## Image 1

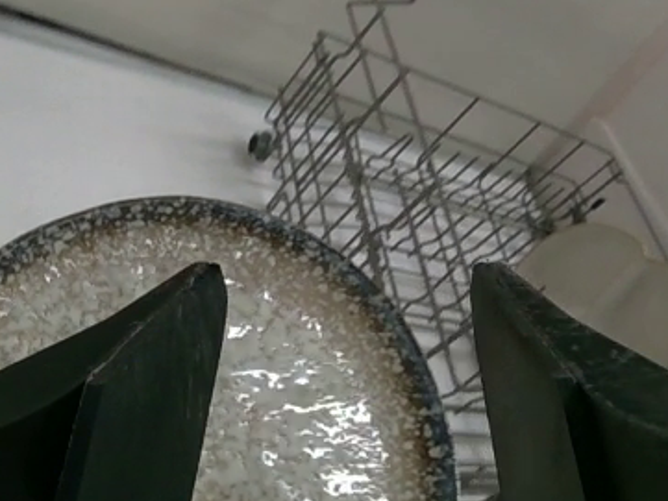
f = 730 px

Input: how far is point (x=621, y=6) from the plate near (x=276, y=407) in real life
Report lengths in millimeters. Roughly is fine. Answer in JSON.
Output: {"answer_mm": 828}
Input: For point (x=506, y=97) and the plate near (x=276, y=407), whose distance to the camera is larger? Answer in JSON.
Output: {"answer": "point (x=506, y=97)"}
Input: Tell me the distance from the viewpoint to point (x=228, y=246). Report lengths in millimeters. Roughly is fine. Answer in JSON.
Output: {"answer_mm": 391}
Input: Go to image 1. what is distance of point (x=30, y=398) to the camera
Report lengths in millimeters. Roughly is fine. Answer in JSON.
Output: {"answer_mm": 83}
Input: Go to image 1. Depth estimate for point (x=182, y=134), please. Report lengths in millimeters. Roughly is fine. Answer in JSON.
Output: {"answer_mm": 772}
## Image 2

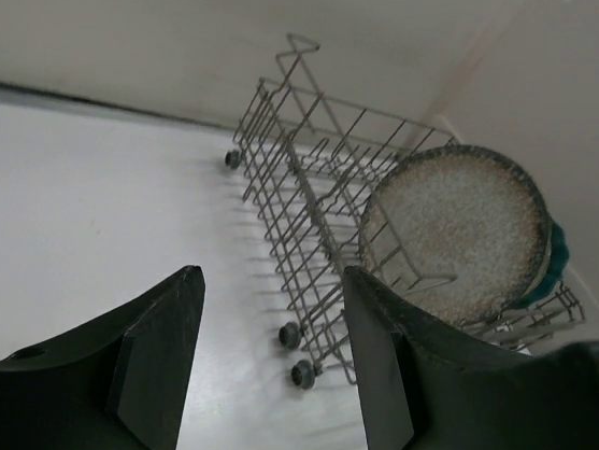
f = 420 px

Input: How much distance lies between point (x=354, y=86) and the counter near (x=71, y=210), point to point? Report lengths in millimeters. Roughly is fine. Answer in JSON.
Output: {"answer_mm": 623}
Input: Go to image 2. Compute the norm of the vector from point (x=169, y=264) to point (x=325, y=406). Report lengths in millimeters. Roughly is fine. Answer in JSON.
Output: {"answer_mm": 270}
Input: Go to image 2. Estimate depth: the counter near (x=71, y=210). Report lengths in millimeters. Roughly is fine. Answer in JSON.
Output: {"answer_mm": 526}
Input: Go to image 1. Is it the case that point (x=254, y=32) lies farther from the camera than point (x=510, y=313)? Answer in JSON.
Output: {"answer": true}
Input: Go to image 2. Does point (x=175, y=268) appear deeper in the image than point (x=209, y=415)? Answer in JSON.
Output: {"answer": true}
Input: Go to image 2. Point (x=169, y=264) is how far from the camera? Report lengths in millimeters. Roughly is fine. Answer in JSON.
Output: {"answer_mm": 549}
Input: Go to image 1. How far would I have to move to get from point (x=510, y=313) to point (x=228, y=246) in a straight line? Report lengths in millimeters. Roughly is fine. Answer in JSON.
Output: {"answer_mm": 293}
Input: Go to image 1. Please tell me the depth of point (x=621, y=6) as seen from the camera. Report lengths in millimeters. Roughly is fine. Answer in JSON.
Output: {"answer_mm": 960}
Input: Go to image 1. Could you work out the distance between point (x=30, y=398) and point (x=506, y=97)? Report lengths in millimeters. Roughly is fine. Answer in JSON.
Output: {"answer_mm": 1040}
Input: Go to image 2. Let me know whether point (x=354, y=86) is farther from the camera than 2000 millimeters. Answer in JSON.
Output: {"answer": false}
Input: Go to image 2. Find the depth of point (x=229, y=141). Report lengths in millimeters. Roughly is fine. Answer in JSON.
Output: {"answer_mm": 790}
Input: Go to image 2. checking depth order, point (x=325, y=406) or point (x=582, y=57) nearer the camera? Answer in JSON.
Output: {"answer": "point (x=325, y=406)"}
